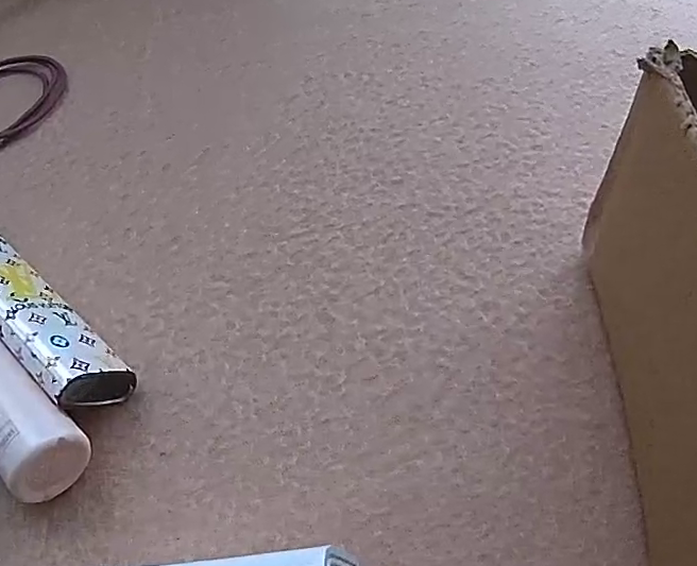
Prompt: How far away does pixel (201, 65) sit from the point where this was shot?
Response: The range from the camera to pixel (201, 65) is 21.4 cm.

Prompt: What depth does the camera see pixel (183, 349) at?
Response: In camera coordinates, pixel (183, 349) has a depth of 15.0 cm.

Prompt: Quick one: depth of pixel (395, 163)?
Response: Along the camera's viewing axis, pixel (395, 163) is 18.5 cm out.

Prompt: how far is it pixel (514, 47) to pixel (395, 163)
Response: The real-world distance between pixel (514, 47) and pixel (395, 163) is approximately 8.0 cm.

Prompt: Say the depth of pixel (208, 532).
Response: The camera sees pixel (208, 532) at a depth of 12.5 cm.

